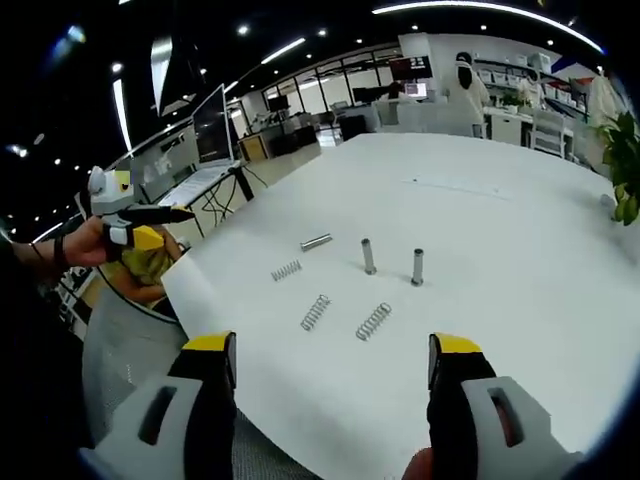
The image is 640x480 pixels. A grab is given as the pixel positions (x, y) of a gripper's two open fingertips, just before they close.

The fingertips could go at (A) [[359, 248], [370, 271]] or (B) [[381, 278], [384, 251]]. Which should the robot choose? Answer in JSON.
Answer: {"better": "A", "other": "slips"}

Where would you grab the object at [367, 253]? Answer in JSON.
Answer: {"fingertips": [[355, 260], [382, 257]]}

